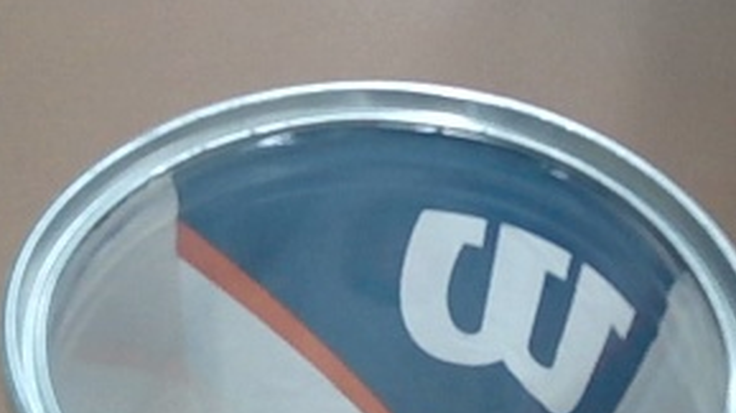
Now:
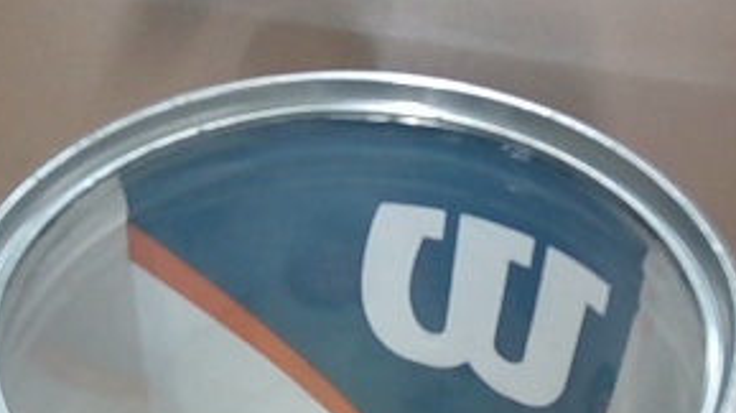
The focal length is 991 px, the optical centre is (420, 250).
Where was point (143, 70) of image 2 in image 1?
out of view
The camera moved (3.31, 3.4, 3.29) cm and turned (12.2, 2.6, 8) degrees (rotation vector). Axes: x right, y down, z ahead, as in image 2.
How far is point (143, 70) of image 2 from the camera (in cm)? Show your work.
Match in image 1: out of view, so can't triangulate
Depth ≈ 49.8 cm
